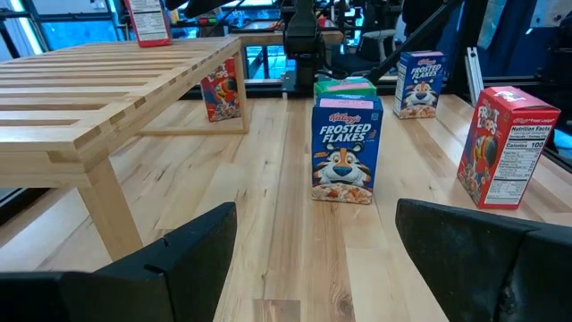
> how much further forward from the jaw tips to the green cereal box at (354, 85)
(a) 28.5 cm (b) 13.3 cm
(a) 28.5 cm
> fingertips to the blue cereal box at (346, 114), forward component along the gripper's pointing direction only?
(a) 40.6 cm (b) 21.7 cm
(b) 21.7 cm
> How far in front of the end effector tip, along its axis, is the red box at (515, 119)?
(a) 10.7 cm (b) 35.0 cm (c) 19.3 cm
(c) 19.3 cm
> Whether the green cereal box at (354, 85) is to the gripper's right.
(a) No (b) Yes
(b) Yes
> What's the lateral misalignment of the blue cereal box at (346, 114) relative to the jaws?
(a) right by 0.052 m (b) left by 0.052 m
(a) right by 0.052 m
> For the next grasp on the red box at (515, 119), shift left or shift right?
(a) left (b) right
(b) right
